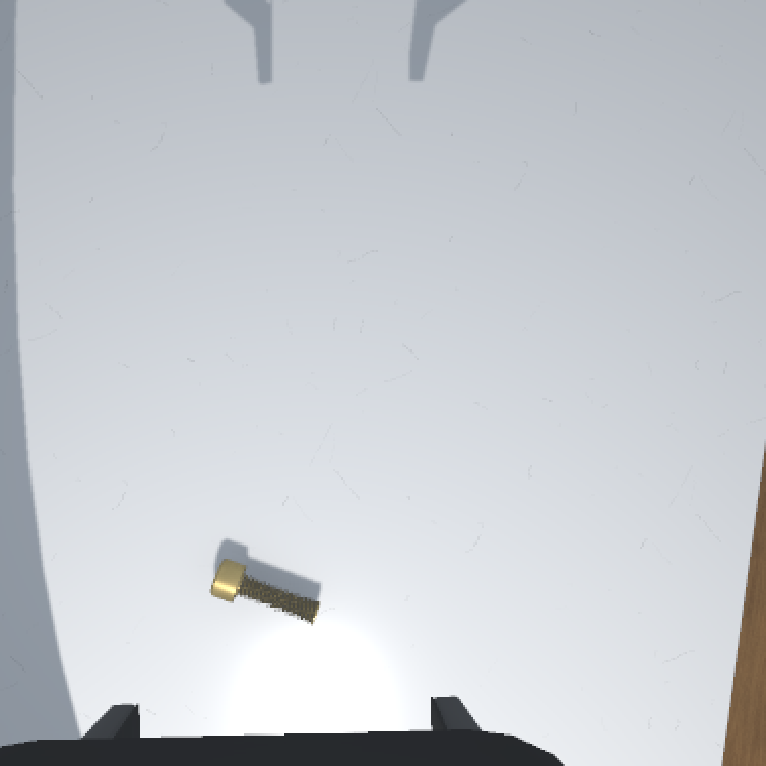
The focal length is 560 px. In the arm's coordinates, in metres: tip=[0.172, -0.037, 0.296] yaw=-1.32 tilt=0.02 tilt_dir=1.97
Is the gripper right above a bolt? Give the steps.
Bolt: pixel (261, 590)
Going straight down, the gripper lands at: (318, 519)
Error right in the picture ≈ -0.046 m
Error up in the picture ≈ -0.052 m
Picture right, in the arm's axes = (cos(yaw), sin(yaw)) = (cos(-1.32), sin(-1.32)) = (0.248, -0.969)
Picture up, in the arm's axes = (-sin(yaw), cos(yaw)) = (0.969, 0.248)
Move = error right * picture right + error up * picture up = -0.046 * (0.248, -0.969) + (-0.052) * (0.969, 0.248) = (-0.062, 0.032) m
Goal = tip + move = (0.172, -0.037) + (-0.062, 0.032) = (0.110, -0.005) m
Distance to move = sqrt((-0.062)^2 + 0.032^2) = 0.070 m
Lined up (within 0.02 m)? 0.070 >= 0.02, so no
